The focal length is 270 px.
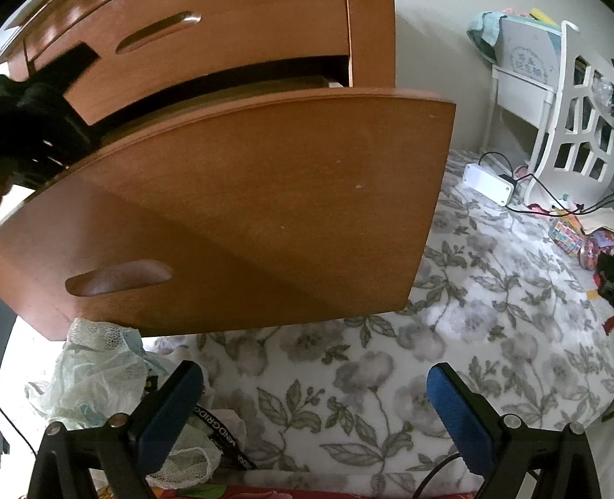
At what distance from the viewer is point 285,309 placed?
0.554ft

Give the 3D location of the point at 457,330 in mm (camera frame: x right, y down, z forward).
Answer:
(187, 96, 284)

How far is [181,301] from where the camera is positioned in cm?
15.5

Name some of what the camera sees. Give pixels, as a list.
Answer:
- white lattice chair [580, 120]

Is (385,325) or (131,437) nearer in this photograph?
(131,437)

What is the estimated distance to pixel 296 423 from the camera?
9.13 inches

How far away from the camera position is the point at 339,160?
102 millimetres

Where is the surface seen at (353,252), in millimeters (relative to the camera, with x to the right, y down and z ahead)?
(24, 1, 137)

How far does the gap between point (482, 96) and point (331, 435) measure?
0.844 m

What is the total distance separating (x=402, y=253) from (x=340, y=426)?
194 mm

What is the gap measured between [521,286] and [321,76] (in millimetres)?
428

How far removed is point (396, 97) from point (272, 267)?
0.101 meters

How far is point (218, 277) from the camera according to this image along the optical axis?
0.143 meters

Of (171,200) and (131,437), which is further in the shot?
(171,200)

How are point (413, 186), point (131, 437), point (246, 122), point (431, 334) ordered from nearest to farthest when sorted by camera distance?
point (131, 437) → point (246, 122) → point (413, 186) → point (431, 334)

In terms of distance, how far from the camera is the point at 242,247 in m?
0.129

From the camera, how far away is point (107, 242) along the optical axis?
4.55 inches

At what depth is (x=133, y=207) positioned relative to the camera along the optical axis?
10.5 cm
